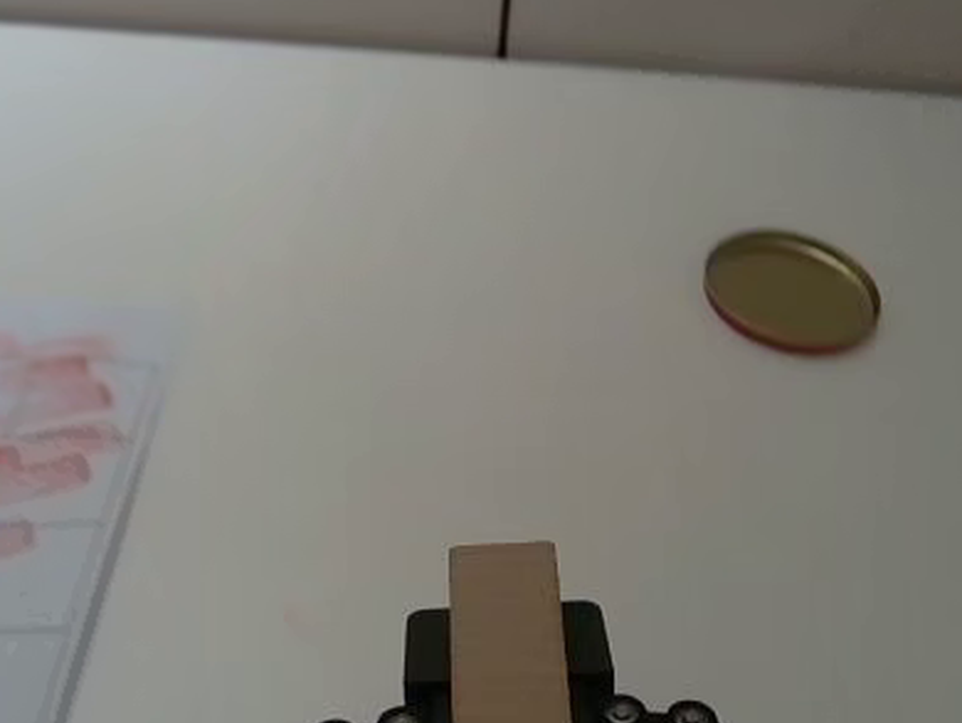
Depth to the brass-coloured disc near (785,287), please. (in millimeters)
The camera is 384 mm from the brass-coloured disc near (785,287).
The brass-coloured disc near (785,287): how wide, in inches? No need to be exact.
3 in or so.
